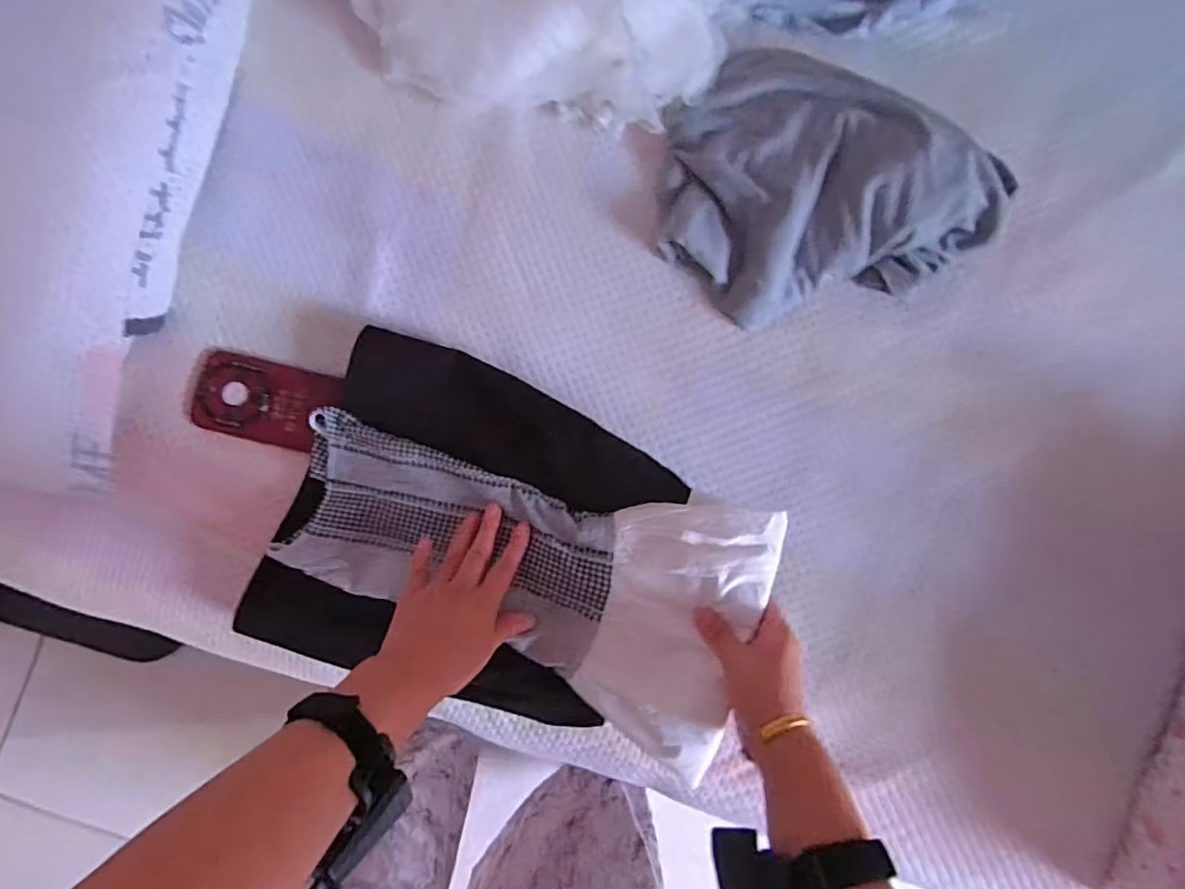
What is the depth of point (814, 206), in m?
0.529
